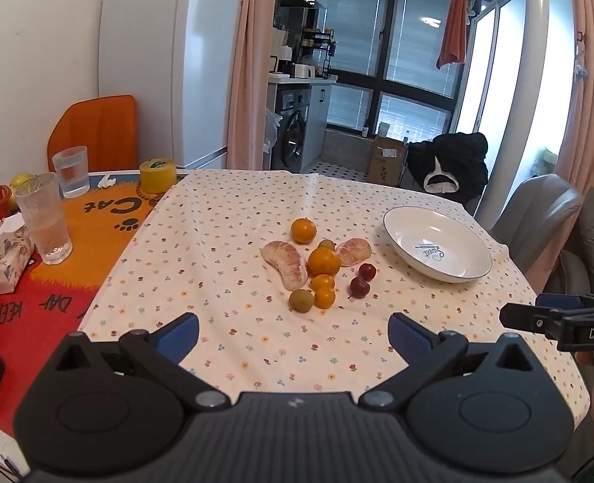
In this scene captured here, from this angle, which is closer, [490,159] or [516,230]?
[516,230]

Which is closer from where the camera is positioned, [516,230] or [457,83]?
[516,230]

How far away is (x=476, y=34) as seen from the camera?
162.4cm

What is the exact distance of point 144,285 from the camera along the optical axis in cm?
31.8

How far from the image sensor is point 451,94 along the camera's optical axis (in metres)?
2.232

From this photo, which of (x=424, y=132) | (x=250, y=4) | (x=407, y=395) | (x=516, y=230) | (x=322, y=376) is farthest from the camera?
(x=424, y=132)

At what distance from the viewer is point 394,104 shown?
2547mm

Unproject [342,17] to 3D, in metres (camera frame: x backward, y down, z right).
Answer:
(-2.261, -2.306, 0.472)

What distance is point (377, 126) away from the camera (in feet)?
8.840

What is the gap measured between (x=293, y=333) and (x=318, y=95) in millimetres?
2388

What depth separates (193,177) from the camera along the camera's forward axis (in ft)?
1.904

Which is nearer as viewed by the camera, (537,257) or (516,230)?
(537,257)

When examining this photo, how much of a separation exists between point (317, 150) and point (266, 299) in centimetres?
262.2

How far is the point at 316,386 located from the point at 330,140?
2.886 metres

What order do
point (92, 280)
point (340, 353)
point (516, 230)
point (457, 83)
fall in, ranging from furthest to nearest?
point (457, 83) → point (516, 230) → point (92, 280) → point (340, 353)

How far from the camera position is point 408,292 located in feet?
1.210

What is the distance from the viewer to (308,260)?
36.9cm

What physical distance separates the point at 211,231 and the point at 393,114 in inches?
108.93

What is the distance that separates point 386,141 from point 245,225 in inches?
95.93

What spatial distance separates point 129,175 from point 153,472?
2.271ft

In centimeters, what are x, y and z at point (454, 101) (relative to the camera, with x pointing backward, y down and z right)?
(-223.7, -137.0, 152.5)

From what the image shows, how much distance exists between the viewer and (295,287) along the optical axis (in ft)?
1.150

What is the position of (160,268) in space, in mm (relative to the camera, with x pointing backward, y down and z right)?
(-346, 35, -180)
